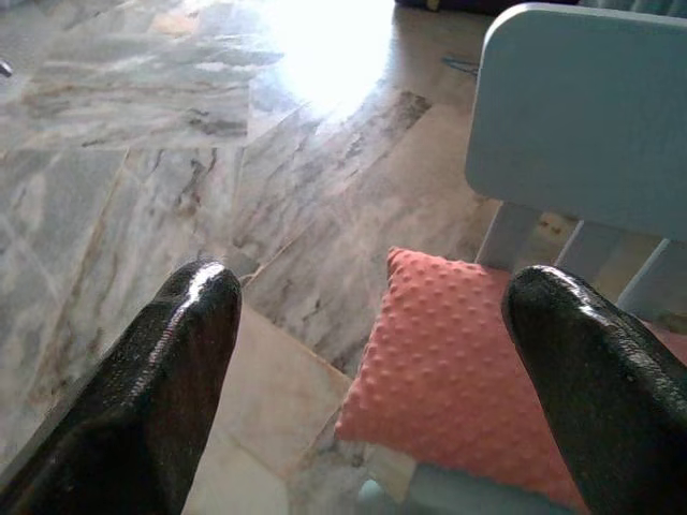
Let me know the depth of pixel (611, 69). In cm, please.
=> around 37.4 centimeters
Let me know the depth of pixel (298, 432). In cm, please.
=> around 77.7 centimeters
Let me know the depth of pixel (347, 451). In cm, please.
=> around 76.4 centimeters
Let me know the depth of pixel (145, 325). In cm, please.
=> around 7.6 centimeters
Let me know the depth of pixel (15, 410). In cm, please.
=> around 78.5 centimeters
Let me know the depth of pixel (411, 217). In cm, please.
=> around 107.1 centimeters
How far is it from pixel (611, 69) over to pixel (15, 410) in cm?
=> around 102.1 centimeters
